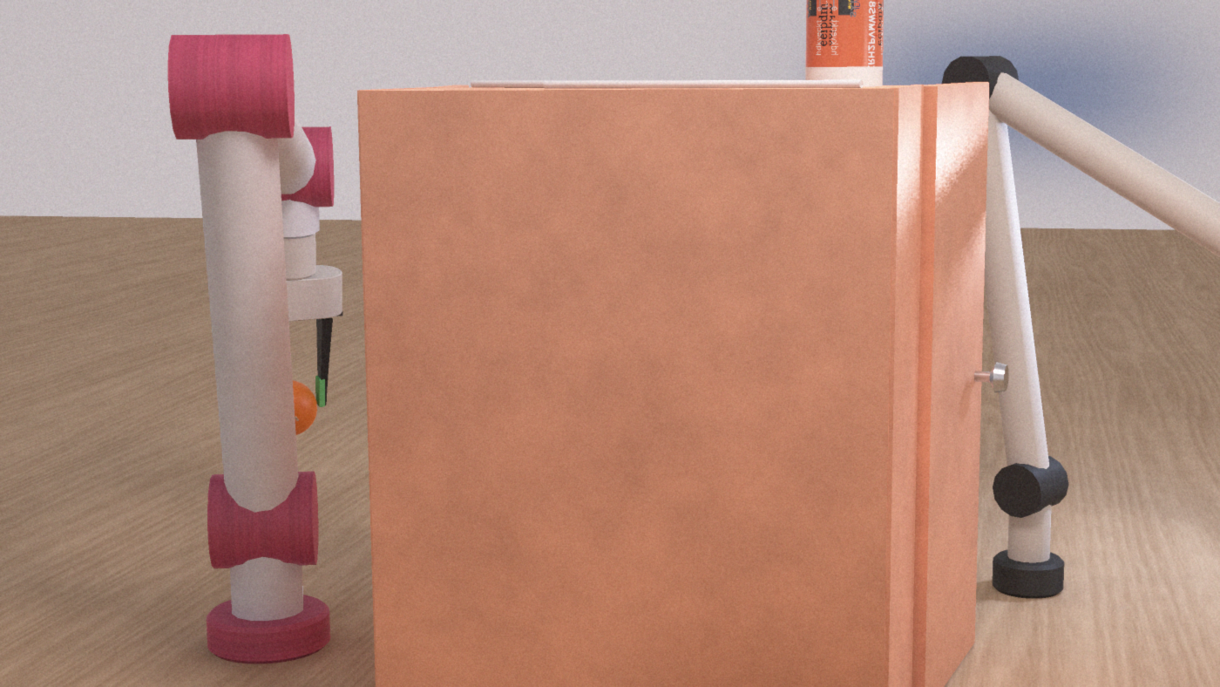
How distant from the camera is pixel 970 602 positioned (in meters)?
1.62

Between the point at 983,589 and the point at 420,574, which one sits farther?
the point at 983,589

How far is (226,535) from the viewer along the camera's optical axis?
1603 mm

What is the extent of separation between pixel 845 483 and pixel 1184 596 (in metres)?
0.68

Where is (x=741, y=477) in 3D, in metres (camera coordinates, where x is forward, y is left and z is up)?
(1.299, -0.098, -0.100)

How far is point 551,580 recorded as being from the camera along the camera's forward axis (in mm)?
1354

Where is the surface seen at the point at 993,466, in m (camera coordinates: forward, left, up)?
(2.377, -0.524, -0.168)

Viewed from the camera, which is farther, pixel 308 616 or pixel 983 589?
pixel 983 589

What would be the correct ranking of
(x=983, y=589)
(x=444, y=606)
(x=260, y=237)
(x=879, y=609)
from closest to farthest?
(x=879, y=609) < (x=444, y=606) < (x=260, y=237) < (x=983, y=589)

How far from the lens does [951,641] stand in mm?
1551

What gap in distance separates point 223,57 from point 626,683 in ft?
1.98

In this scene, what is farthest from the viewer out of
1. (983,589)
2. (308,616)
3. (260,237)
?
(983,589)

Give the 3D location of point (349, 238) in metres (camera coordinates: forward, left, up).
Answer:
(5.621, 0.843, 0.339)

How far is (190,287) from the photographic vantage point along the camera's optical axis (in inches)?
173.28

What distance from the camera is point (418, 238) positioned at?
1.34 meters

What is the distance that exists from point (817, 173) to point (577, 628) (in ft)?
1.31

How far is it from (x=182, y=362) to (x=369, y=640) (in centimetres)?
171.7

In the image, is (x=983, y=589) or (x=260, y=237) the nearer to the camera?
(x=260, y=237)

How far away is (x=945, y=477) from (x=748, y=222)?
0.36 metres

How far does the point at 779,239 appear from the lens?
1263 mm

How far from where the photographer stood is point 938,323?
143.6 centimetres

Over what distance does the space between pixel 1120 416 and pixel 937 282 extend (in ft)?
4.59

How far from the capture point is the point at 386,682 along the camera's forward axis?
1.41 m
